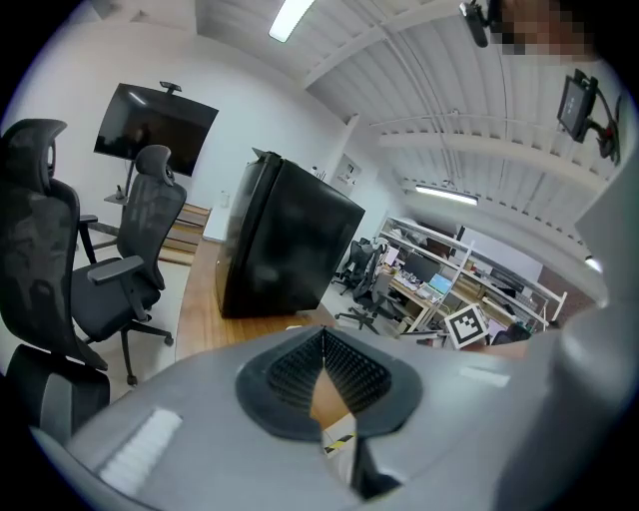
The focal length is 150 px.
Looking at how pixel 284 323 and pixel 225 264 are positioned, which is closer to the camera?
pixel 225 264

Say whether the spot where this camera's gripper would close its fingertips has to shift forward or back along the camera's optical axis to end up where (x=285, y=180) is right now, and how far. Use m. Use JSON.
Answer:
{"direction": "forward", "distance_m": 0.221}

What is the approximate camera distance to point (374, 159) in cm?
241.2

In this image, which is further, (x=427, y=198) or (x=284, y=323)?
(x=427, y=198)

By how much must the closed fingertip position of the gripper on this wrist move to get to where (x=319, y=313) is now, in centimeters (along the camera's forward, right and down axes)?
(54.9, -1.9, 22.8)

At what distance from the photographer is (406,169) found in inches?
111.45

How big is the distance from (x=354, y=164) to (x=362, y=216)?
2168mm

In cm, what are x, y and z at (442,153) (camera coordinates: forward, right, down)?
(171.7, 186.3, -153.9)

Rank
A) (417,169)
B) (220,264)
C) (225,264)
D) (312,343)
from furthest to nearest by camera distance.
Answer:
(417,169) > (220,264) > (225,264) > (312,343)

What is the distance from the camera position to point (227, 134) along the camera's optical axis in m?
1.305

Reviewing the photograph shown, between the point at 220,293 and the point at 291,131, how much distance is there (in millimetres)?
2141

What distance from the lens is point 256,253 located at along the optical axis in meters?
0.373

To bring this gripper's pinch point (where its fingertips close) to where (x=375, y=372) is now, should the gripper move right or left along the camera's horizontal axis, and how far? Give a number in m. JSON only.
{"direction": "right", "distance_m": 0.019}

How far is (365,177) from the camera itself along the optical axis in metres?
2.479

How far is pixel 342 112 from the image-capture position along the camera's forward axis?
1.914m

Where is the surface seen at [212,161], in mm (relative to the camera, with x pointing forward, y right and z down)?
(1354, -1268, -1051)

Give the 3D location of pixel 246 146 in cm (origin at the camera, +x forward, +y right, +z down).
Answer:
(147.9, -91.4, -127.4)

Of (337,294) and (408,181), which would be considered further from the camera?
(408,181)

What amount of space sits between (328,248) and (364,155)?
249.1 cm

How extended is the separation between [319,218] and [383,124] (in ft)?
8.531

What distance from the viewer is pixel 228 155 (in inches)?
55.96

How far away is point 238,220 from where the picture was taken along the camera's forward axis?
374 millimetres

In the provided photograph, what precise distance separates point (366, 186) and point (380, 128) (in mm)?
1054

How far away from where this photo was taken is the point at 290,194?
1.158 ft

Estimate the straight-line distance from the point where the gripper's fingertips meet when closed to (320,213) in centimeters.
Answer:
35.9

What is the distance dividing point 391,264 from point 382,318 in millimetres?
1059

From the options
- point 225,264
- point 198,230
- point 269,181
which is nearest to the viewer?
point 269,181
